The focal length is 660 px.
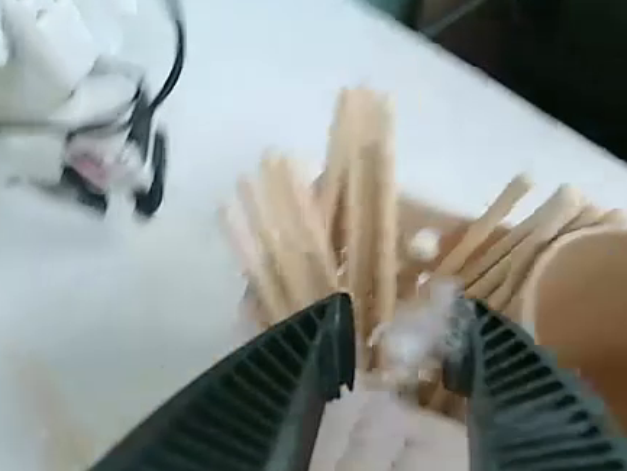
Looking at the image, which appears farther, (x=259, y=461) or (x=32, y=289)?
(x=32, y=289)

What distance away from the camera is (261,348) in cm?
11.6

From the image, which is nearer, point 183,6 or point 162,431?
point 162,431

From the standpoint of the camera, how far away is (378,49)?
545 millimetres

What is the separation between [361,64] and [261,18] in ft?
0.318

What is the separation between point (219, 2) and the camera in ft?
1.850

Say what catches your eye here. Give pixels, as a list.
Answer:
- standing sticks (352, 197)

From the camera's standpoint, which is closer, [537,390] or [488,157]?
[537,390]

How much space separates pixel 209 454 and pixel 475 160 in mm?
424

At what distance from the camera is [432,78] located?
1.739ft

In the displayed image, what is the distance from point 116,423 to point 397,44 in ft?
1.204

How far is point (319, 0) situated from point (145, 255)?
29.1 cm

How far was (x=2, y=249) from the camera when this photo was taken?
418mm

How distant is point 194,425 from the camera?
0.097 meters

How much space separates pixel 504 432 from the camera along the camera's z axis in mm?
91

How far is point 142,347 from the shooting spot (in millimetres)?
389

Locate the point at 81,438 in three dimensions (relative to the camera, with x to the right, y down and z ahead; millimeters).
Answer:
(-119, 104, 358)

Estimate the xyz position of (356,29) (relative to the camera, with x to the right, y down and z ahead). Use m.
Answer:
(0.037, -0.178, 0.557)
